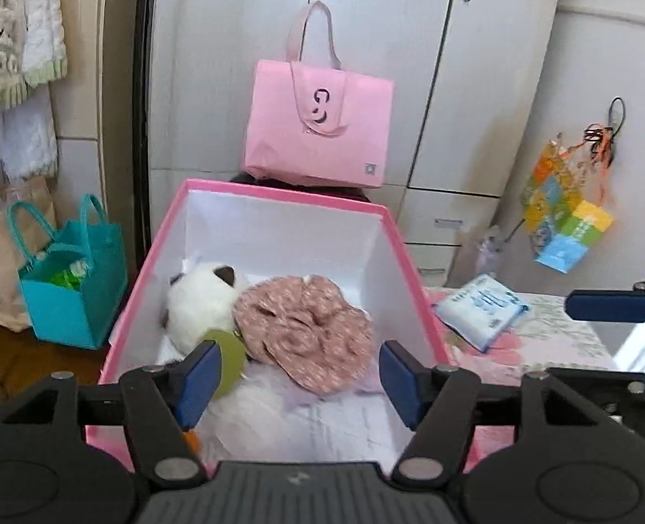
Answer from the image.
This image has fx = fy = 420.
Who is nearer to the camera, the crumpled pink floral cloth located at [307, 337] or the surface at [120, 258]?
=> the crumpled pink floral cloth located at [307, 337]
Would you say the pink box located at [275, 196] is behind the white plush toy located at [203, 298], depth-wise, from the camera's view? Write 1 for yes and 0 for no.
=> 1
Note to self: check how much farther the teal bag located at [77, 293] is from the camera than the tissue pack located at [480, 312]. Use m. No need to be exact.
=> 0.30 metres
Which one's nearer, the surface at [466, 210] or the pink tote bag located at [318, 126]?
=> the pink tote bag located at [318, 126]
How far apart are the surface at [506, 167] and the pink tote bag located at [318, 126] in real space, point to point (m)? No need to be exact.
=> 0.65 metres
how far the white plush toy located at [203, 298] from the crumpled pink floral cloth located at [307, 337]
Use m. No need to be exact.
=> 0.09 metres
